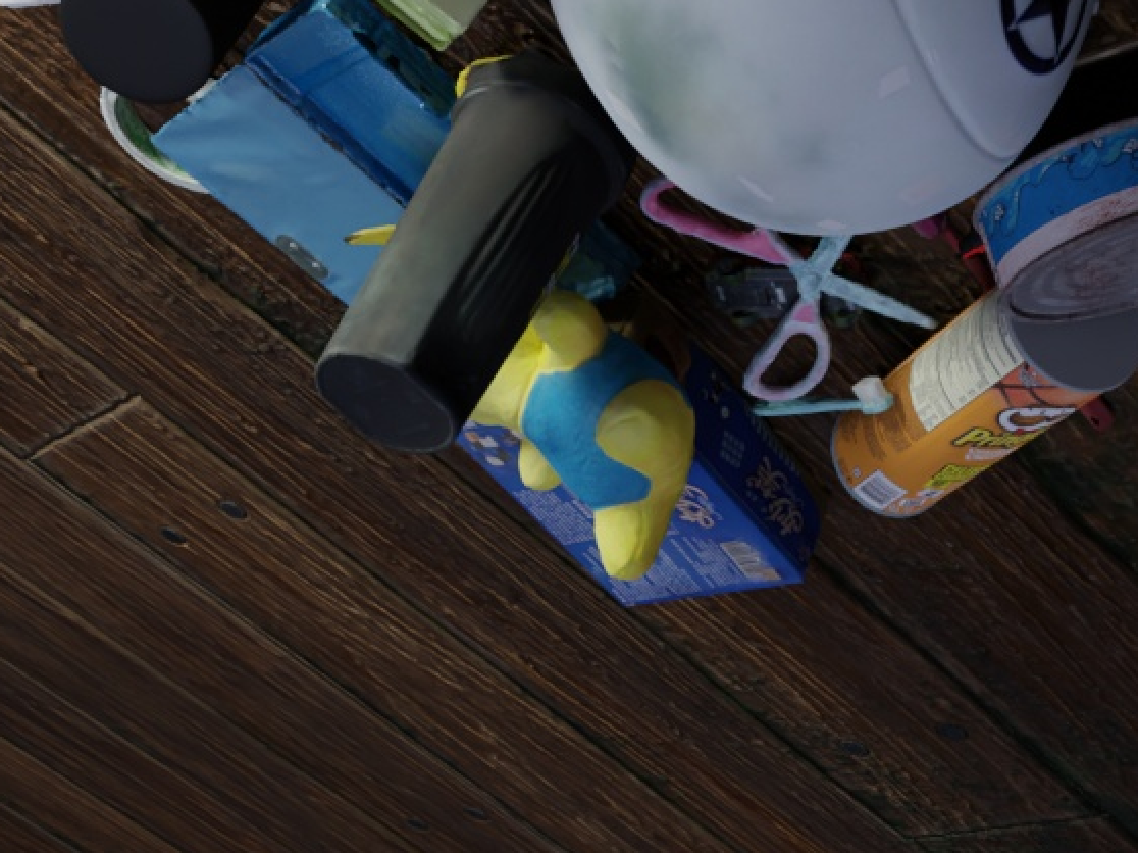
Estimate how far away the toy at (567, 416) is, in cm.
100.7
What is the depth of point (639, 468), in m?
1.119
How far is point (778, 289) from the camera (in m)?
0.992
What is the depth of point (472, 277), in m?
0.860
